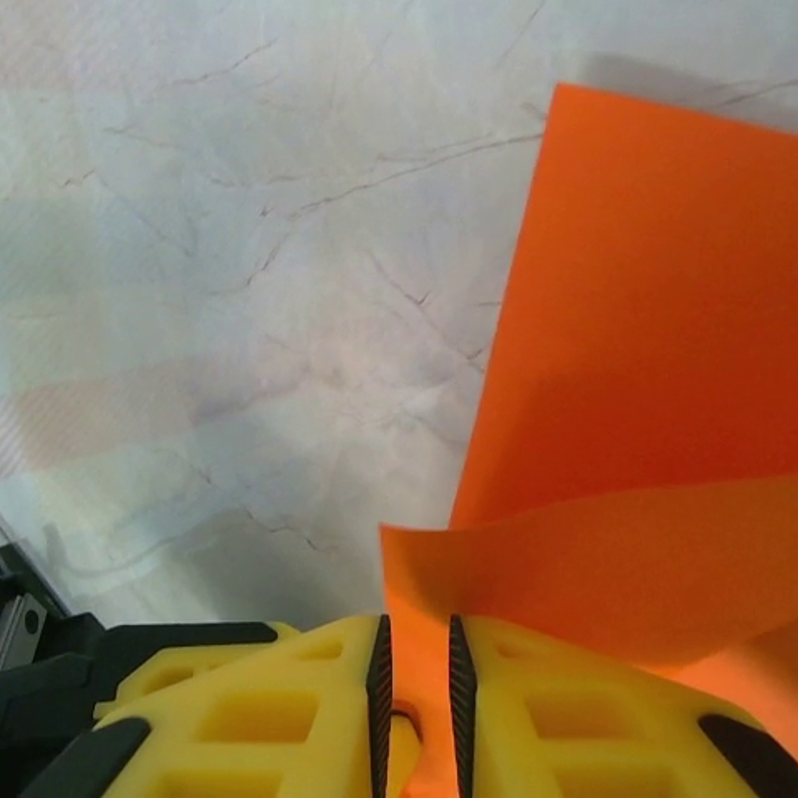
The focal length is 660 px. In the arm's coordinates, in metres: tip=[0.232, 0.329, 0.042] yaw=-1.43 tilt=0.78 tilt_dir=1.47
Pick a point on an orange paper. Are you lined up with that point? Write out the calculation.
Orange paper: at (722, 341)
Spot straight below the gripper: (491, 598)
Error right in the picture ≈ 0.026 m
Error up in the picture ≈ 0.043 m
Picture right, in the arm's axes = (cos(yaw), sin(yaw)) = (cos(-1.43), sin(-1.43)) = (0.140, -0.990)
Picture up, in the arm's axes = (-sin(yaw), cos(yaw)) = (0.990, 0.140)
Move = error right · picture right + error up · picture up = 0.026 · (0.140, -0.990) + 0.043 · (0.990, 0.140) = (0.046, -0.020) m
Goal = tip + move = (0.232, 0.329) + (0.046, -0.020) = (0.278, 0.309) m
Distance to move = √(0.046² + (-0.020)²) = 0.050 m
Lined up (within 0.02 m)? 0.050 ≥ 0.02, so no
